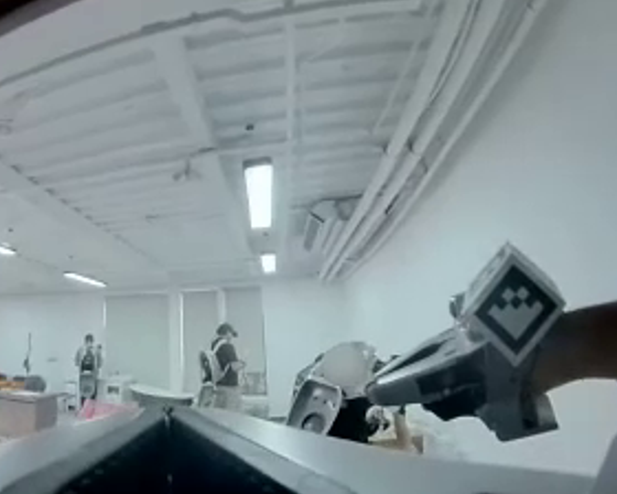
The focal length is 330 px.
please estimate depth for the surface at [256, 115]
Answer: 2.08 m.
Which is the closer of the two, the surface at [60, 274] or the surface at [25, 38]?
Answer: The surface at [25, 38].
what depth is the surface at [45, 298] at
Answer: 3.74 m.
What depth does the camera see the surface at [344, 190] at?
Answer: 3.36 m.
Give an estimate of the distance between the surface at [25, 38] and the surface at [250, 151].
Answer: 1.47 m.
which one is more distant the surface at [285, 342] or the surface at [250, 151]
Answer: The surface at [285, 342].
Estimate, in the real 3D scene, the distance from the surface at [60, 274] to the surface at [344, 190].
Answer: 3.74 m.
